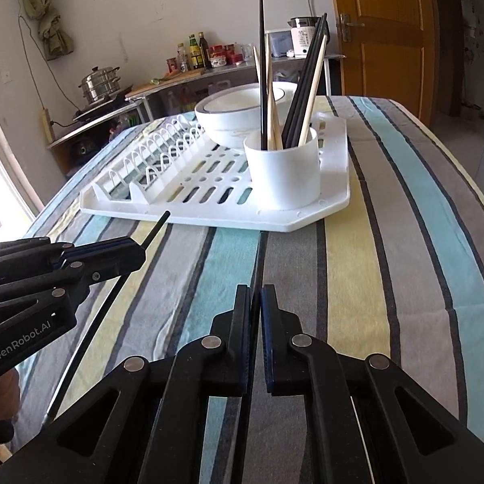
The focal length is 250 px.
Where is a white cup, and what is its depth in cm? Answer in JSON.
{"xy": [284, 177], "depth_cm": 20.6}
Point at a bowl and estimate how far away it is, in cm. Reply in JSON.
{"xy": [228, 114], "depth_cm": 26.6}
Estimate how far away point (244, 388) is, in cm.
6.7
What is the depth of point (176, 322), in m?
0.176
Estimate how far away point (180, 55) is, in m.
1.290
